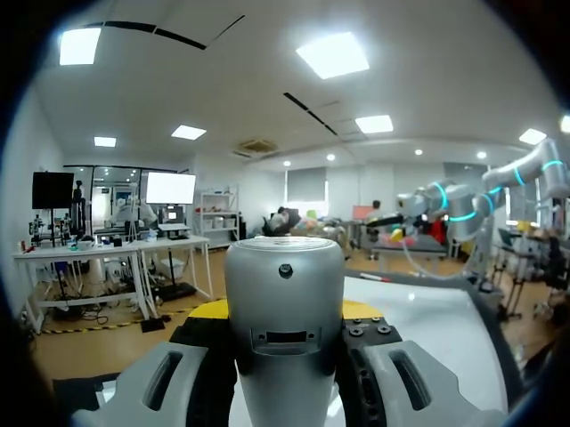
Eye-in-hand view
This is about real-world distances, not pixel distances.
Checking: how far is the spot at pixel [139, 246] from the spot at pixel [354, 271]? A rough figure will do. 1.7 meters.
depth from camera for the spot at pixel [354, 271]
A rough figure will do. 0.8 meters.
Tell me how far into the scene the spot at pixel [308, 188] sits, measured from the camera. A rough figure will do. 5.6 meters.
